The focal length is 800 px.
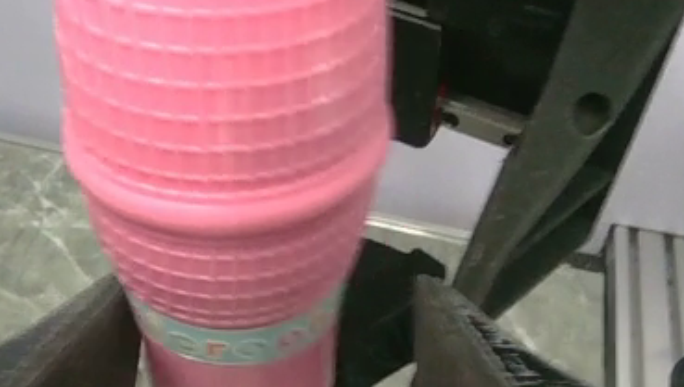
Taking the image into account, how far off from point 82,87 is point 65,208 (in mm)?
616

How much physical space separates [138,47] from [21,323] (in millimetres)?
544

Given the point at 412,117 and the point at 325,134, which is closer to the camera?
the point at 325,134

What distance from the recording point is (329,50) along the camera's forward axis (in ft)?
0.300

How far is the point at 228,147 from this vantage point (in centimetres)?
9.1

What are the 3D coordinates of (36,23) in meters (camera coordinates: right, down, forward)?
(-0.278, -0.155, 0.715)

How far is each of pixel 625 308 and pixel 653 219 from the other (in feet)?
0.350

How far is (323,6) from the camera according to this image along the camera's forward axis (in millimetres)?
89

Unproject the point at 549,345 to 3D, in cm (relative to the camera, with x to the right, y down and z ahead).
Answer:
(15.3, 11.2, 59.7)

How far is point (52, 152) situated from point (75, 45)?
26.98 inches

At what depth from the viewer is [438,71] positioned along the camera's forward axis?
22.0cm

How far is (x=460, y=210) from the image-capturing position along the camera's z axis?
0.723m

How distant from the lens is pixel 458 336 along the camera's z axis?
0.361 feet

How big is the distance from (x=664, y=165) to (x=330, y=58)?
0.627 meters

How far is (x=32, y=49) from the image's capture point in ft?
2.407

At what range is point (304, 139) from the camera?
0.310 feet

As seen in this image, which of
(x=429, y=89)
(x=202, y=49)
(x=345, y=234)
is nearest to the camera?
(x=202, y=49)

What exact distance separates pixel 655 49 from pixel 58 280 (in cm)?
53.5

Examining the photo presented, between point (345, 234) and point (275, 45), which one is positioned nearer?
point (275, 45)

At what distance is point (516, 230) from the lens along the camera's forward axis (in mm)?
185

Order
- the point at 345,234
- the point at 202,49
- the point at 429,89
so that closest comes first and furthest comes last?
1. the point at 202,49
2. the point at 345,234
3. the point at 429,89

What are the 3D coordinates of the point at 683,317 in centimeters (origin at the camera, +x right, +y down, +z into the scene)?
(26.4, 9.6, 62.9)
